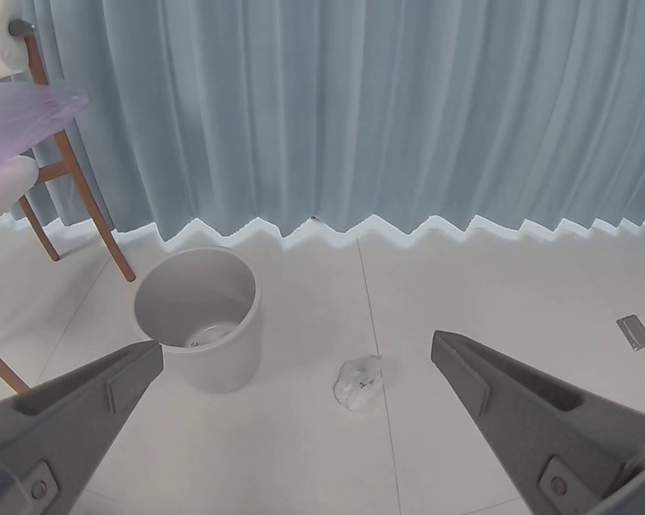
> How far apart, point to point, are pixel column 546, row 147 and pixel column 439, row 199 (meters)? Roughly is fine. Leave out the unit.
0.36
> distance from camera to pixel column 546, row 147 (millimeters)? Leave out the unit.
697
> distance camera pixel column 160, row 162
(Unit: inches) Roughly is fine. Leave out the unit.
28
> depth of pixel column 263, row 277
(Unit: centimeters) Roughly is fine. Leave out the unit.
79
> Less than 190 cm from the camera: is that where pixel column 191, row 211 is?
yes
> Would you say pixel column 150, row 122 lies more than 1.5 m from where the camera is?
no
